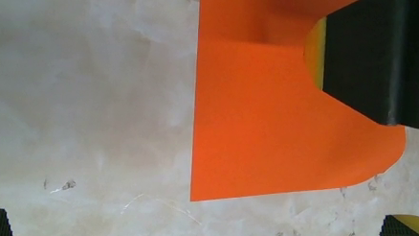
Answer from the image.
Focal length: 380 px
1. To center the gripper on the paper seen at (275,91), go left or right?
right
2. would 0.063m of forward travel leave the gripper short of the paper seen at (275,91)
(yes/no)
yes
